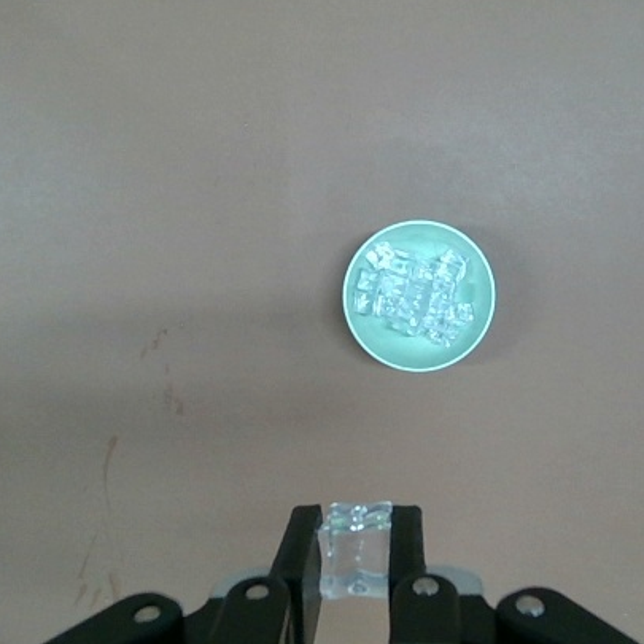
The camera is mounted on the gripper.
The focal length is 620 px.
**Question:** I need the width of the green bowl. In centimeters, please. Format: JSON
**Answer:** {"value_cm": 13.5}

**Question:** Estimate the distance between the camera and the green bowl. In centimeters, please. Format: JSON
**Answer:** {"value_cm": 56.2}

